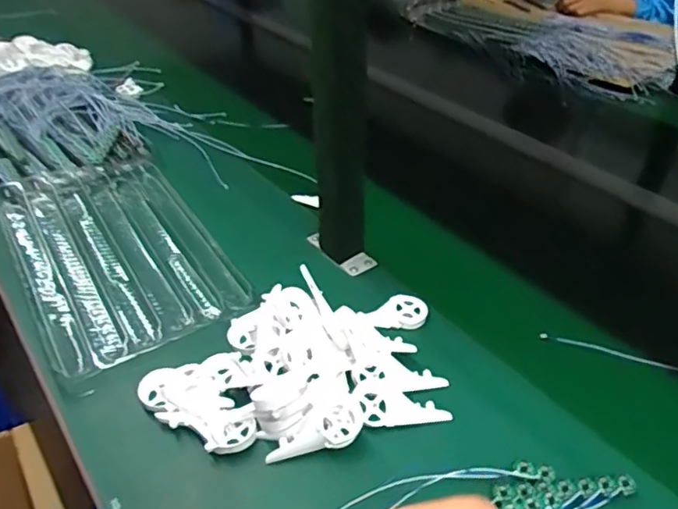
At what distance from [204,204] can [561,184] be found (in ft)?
2.880

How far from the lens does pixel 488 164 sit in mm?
1341

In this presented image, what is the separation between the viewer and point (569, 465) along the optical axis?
1.747 ft

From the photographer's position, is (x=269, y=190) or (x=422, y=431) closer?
(x=422, y=431)

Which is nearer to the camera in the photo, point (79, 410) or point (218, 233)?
point (79, 410)

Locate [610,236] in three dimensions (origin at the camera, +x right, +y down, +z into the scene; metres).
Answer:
(0.654, -0.044, 1.359)

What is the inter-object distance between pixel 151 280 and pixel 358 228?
26.5cm

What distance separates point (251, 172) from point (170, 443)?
460mm

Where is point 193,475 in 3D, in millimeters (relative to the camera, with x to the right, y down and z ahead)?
(-131, 201, 528)

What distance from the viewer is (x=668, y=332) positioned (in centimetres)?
135.8

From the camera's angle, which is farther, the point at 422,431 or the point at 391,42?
the point at 391,42

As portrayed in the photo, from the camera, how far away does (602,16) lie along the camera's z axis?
5.093 ft

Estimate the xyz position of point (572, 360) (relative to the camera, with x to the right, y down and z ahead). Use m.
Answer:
(0.259, 0.118, 0.629)

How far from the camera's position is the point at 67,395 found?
0.574m

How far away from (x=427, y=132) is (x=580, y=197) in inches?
16.01

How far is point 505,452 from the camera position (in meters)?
0.536

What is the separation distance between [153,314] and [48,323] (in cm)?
10.9

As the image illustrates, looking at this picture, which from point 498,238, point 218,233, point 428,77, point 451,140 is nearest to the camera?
point 218,233

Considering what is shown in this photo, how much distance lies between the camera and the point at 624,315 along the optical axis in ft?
4.575

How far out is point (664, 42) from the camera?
1355mm

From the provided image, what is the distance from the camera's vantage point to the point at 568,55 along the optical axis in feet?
4.217

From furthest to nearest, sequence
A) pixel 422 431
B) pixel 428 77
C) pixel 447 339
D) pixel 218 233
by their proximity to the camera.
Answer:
pixel 428 77, pixel 218 233, pixel 447 339, pixel 422 431

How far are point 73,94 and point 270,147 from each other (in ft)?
1.121
